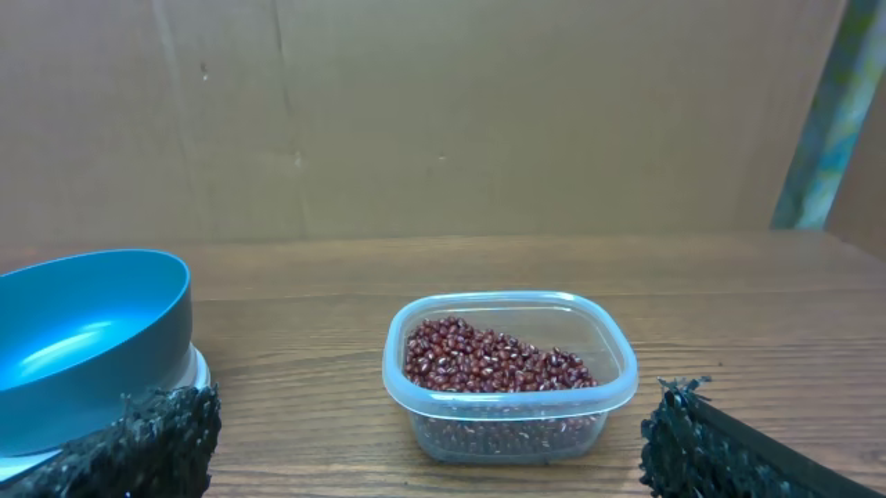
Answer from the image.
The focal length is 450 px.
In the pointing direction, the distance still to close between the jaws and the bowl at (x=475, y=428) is 12.5 cm.
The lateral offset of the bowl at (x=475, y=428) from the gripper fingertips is 2.1 cm right.
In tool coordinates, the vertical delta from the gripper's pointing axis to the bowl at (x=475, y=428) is 13.7 cm down.
